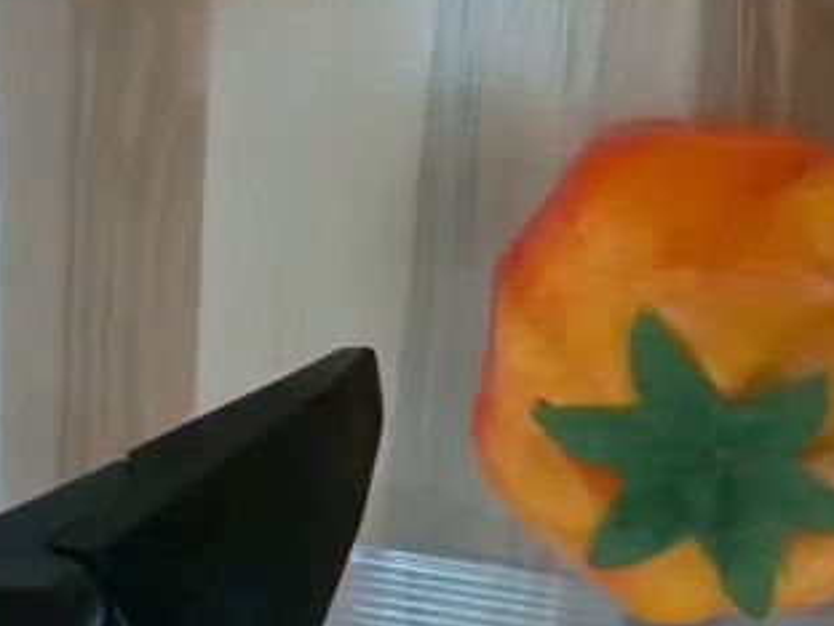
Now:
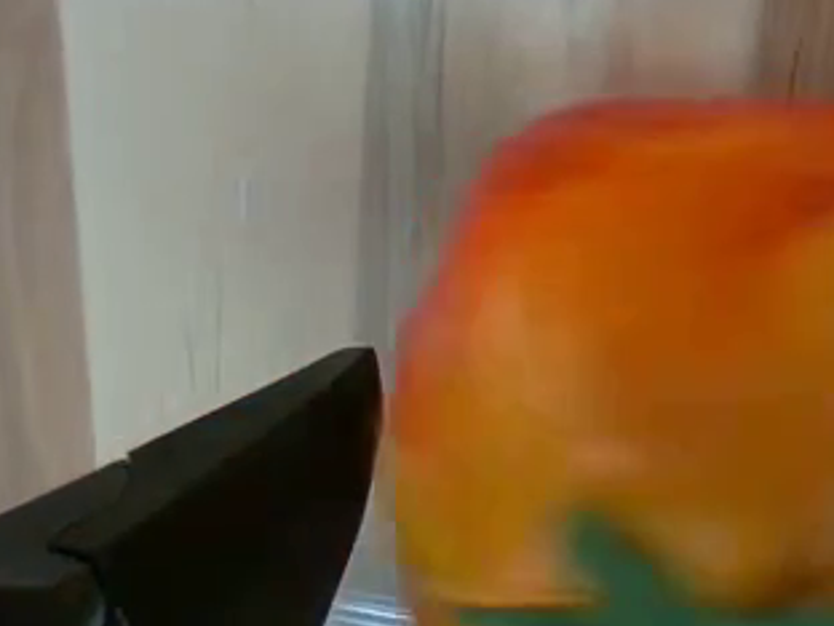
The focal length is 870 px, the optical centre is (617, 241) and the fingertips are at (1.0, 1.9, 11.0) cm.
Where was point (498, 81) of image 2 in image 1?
[516, 141]
